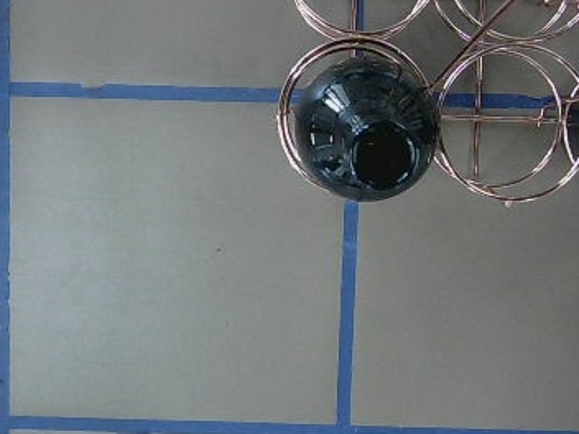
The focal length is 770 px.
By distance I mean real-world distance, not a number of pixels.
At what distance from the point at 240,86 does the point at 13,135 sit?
0.163m

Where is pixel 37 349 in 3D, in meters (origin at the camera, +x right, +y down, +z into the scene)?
(-0.180, 0.094, 0.564)

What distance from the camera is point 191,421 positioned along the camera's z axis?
1.855ft

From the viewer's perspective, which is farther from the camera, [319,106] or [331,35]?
[331,35]

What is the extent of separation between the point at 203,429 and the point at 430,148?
0.302m

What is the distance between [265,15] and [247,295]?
7.73 inches

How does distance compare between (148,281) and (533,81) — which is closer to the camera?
(533,81)

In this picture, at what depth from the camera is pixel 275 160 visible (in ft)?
1.753

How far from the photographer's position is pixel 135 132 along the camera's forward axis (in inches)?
21.13

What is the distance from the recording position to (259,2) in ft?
1.703

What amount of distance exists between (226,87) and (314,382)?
0.218 m

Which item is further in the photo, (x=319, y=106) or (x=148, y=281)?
(x=148, y=281)

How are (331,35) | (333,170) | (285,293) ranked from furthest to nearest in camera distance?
(285,293), (331,35), (333,170)

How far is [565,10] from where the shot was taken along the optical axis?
1.655 feet

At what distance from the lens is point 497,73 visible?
0.516 metres

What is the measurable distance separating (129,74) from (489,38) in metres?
0.250

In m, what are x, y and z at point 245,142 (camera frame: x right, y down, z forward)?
(-0.030, -0.052, 0.534)

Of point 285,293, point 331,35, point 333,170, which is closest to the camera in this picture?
point 333,170

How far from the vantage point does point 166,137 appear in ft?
1.758

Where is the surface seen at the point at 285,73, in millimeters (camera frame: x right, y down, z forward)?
(-3, -100, 525)

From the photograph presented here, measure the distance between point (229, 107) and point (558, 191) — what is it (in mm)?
237

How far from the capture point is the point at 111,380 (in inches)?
22.21

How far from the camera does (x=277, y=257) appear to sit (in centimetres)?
54.4
